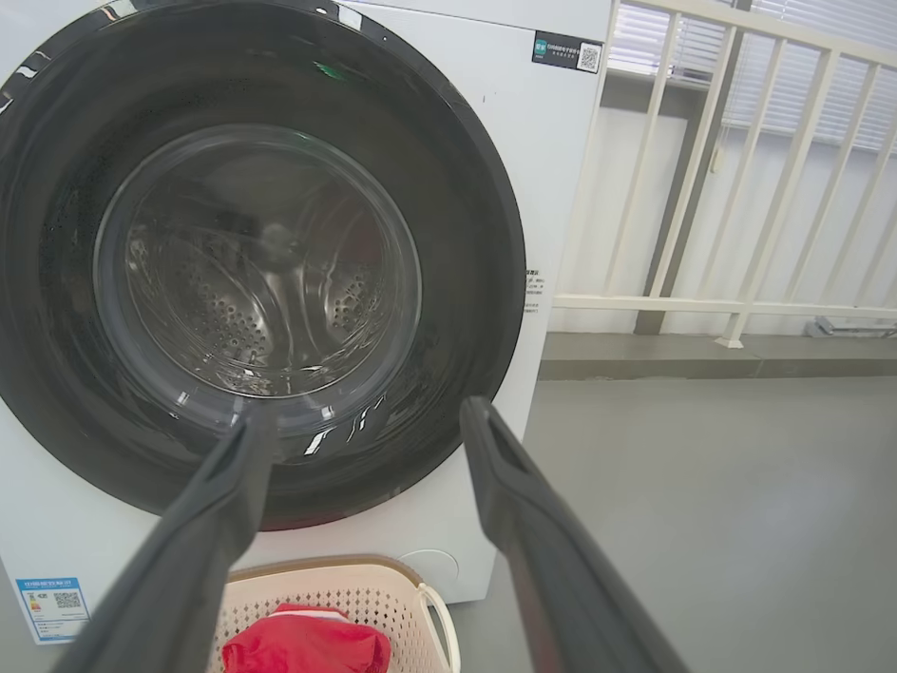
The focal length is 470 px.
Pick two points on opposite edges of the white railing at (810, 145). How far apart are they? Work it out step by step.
True size ~ 86.7 cm
Edge pixels: (772, 314), (835, 37)
Size in pixels = sqrt((835 - 772)**2 + (314 - 37)**2) = 284 px
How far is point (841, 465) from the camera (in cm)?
102.2
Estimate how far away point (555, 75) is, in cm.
40.7
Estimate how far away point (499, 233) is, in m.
0.405
